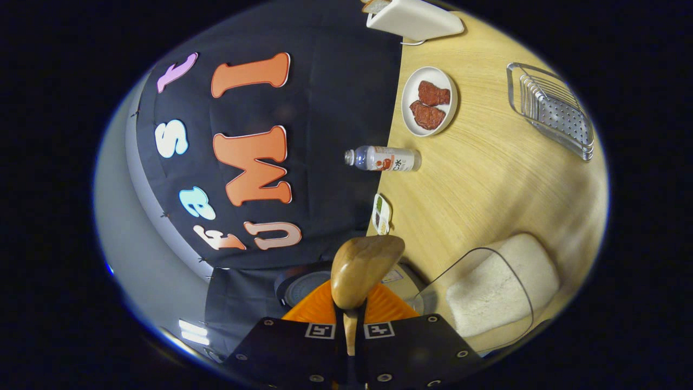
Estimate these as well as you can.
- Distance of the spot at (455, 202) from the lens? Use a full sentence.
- The spot at (455, 202) lies at roughly 12.1in from the camera.
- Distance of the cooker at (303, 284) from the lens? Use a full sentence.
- The cooker at (303, 284) lies at roughly 15.7in from the camera.
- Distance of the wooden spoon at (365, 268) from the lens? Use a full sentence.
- The wooden spoon at (365, 268) lies at roughly 3.2in from the camera.
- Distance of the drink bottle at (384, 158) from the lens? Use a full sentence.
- The drink bottle at (384, 158) lies at roughly 15.0in from the camera.
